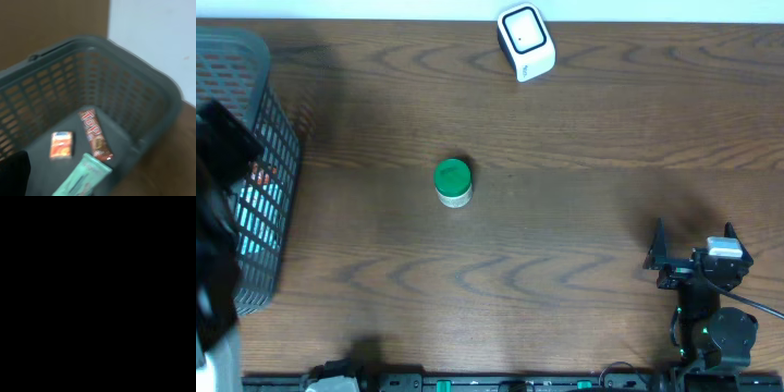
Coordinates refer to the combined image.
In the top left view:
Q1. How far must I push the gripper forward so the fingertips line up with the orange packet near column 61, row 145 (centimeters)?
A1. 30.3 centimeters

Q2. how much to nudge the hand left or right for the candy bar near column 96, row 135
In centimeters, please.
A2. left 4.9 centimeters

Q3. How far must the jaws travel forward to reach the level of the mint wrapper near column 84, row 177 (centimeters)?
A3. 23.2 centimeters

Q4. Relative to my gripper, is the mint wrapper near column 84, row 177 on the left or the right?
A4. left

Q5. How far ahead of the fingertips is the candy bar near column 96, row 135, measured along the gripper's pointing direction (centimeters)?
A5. 35.0 centimeters

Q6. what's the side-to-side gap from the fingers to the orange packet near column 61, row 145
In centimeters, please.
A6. left 13.9 centimeters

